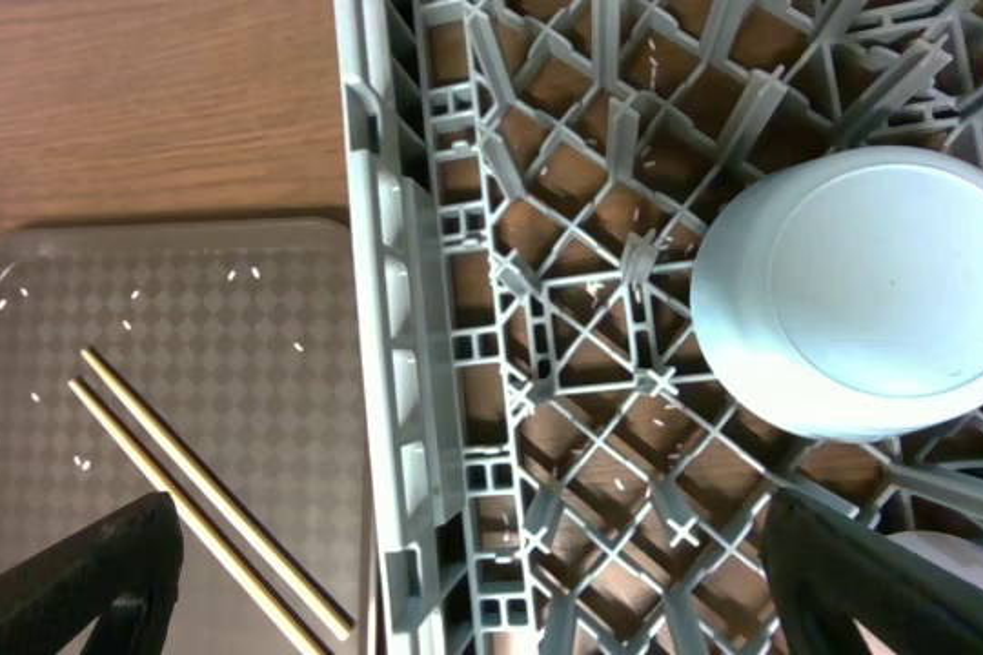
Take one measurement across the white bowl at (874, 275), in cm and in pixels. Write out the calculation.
Actual size ≈ 9.9 cm
Edges: (838, 153), (907, 430)
Size in pixels = √((907 - 838)² + (430 - 153)²) = 285 px
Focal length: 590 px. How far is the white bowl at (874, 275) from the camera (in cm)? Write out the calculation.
Depth = focal length · actual size / size in pixels = 590 · 9.9 / 285 = 20.5 cm
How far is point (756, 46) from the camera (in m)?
0.294
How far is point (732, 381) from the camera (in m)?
0.235
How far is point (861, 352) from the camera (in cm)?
19.8
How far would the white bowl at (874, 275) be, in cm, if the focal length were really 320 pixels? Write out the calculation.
Depth = focal length · actual size / size in pixels = 320 · 9.9 / 285 = 11.1 cm
